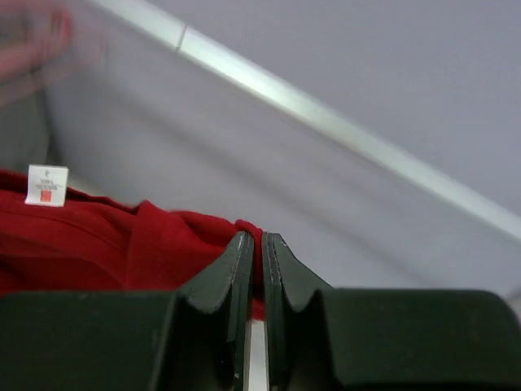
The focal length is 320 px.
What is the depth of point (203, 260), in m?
0.159
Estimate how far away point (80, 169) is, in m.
0.807
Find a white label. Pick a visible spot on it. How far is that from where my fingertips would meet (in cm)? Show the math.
Where the fingertips would meet: pixel (257, 239), depth: about 14.9 cm
White label: pixel (45, 179), depth: about 19.6 cm
Ahead = object depth - fingertip depth = 19.6 - 14.9 = 4.7 cm
Right of the fingertips: about -13.1 cm
Down from the fingertips: about -3.0 cm
Distance = sqrt(ahead^2 + right^2 + down^2) = sqrt(4.7^2 + (-13.1)^2 + (-3.0)^2) = 14.2 cm
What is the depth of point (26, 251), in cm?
18.4
